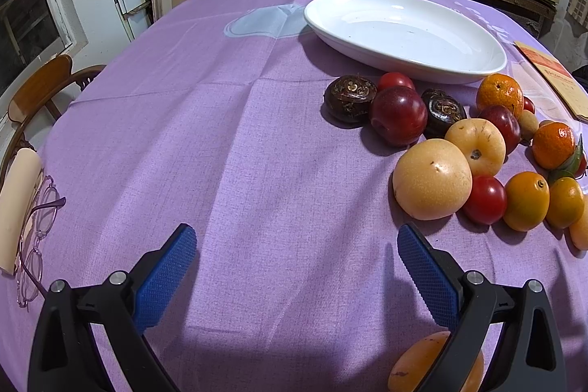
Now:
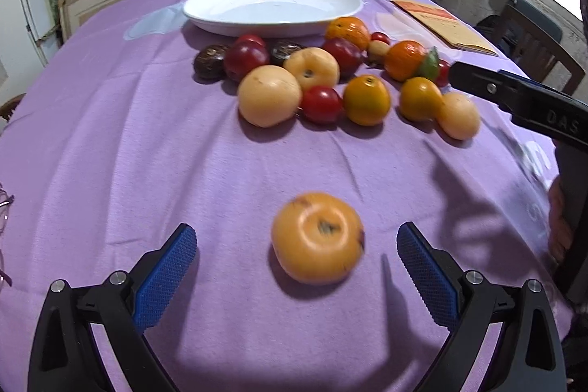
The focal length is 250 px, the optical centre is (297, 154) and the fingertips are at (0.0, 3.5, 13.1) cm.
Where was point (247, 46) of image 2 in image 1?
[404, 96]
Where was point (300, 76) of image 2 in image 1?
[468, 157]
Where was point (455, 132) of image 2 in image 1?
[580, 242]
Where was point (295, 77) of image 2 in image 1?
[467, 162]
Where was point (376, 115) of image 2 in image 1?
[533, 223]
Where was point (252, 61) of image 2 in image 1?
[412, 120]
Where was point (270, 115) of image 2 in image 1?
[436, 211]
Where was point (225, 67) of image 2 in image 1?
[372, 115]
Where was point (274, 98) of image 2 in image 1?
[448, 193]
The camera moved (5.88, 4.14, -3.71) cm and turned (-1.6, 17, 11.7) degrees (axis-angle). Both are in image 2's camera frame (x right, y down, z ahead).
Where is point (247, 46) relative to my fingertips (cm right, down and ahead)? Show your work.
Match in image 1: (404, 96)
Lens distortion: too large to triangulate
Estimated depth ~ 19.7 cm
Right of the camera ~ -4.3 cm
Down from the camera ~ -9.2 cm
Offset = (right, down, depth) - fingertips = (-4.3, -9.2, 19.7) - (0.0, 3.5, 13.1) = (-4.3, -12.7, 6.6) cm
Is that point where the fingertips would close? no
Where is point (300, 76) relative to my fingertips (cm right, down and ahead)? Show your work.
Match in image 1: (468, 157)
Lens distortion: too large to triangulate
Estimated depth ~ 19.2 cm
Right of the camera ~ 0.3 cm
Down from the camera ~ -6.2 cm
Offset = (right, down, depth) - fingertips = (0.3, -6.2, 19.2) - (0.0, 3.5, 13.1) = (0.3, -9.7, 6.1) cm
Is that point where the fingertips would close? no
